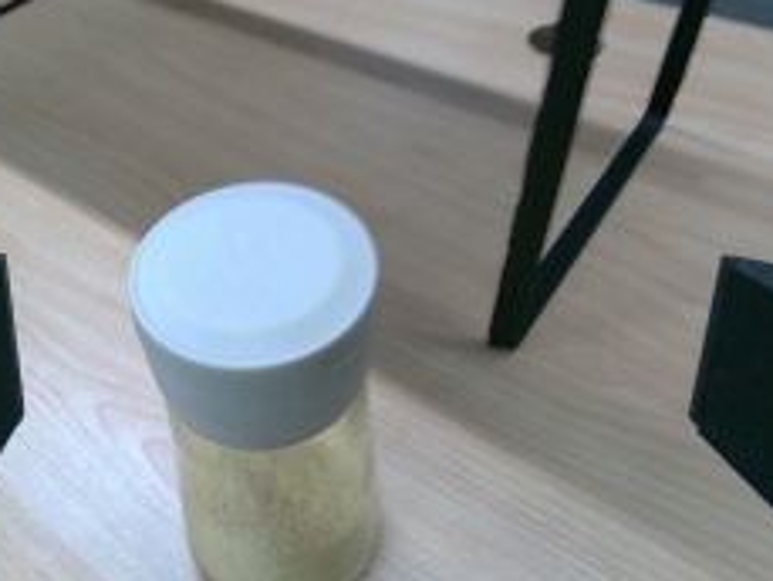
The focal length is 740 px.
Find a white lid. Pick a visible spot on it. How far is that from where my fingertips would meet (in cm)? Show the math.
Where the fingertips would meet: pixel (347, 275), depth ≈ 11.2 cm
White lid: pixel (251, 265), depth ≈ 20.0 cm
Ahead = object depth − fingertip depth = 20.0 − 11.2 = 8.8 cm
Right of the fingertips ≈ -1.9 cm
Down from the fingertips ≈ 0.2 cm
Total distance = √(ahead² + right² + down²) = √(8.8² + (-1.9)² + 0.2²) = 9.0 cm
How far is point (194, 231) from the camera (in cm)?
20.7
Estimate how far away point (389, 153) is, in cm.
44.3
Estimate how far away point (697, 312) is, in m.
0.341
